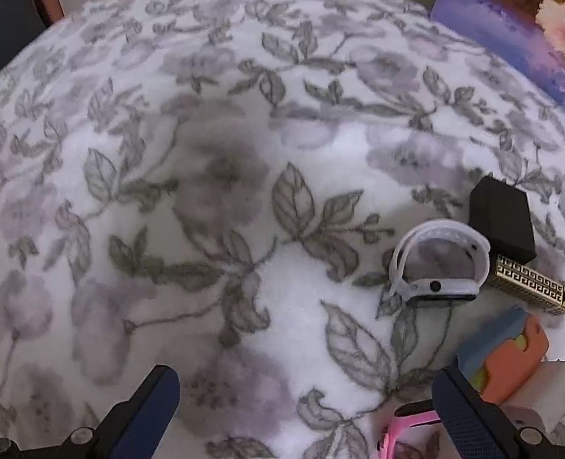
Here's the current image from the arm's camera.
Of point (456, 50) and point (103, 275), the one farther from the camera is point (456, 50).
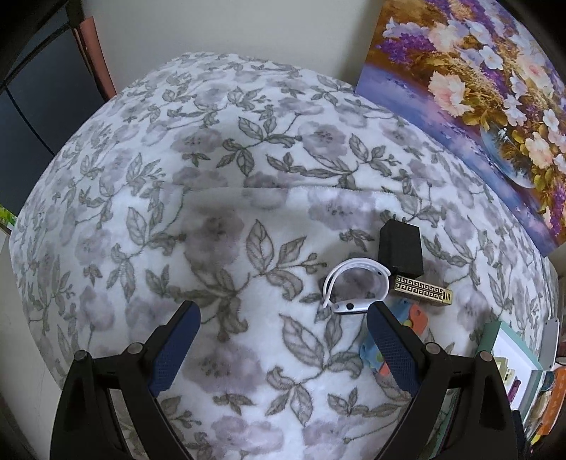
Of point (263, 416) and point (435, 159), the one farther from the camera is point (435, 159).
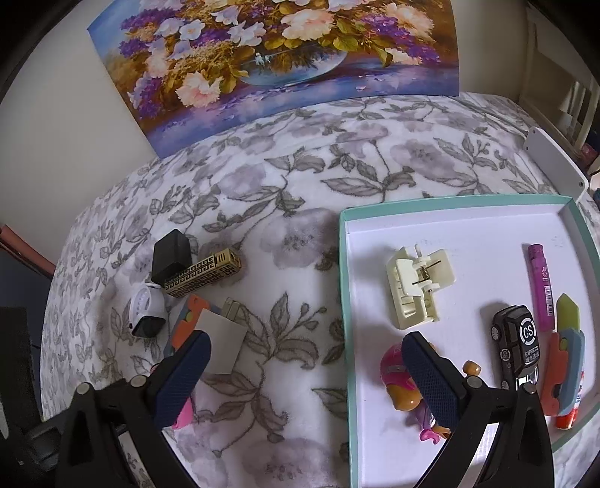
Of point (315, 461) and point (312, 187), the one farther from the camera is point (312, 187).
